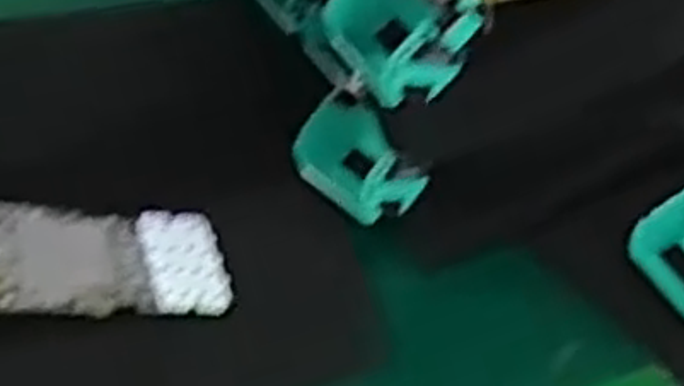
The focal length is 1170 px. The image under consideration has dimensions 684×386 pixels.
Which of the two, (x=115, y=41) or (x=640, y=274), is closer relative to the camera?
(x=640, y=274)

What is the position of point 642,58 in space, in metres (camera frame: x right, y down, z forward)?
(0.151, -0.067, 0.573)

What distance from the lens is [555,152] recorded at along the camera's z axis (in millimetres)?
590

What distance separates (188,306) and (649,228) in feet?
0.732

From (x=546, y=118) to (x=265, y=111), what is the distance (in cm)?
31.3

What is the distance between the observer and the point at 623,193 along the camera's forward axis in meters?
0.722

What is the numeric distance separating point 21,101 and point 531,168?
1.193 ft

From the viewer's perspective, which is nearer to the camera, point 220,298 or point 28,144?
point 220,298

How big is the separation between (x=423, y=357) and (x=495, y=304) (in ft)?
0.147

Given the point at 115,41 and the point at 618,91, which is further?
the point at 115,41

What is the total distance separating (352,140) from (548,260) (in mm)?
126

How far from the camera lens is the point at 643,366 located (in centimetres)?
56.6

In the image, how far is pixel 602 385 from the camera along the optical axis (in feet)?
1.874

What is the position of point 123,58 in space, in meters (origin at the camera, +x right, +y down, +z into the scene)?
(-0.147, -0.092, 0.820)

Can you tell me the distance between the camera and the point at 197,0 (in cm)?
83.0

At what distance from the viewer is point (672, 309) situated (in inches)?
21.55

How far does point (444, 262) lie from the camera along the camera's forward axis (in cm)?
59.7

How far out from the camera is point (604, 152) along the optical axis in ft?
1.927

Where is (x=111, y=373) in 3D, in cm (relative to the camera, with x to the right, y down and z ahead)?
(-10.6, 8.4, 56.7)

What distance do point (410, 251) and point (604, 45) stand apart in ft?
0.473

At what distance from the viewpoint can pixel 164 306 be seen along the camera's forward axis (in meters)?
0.545
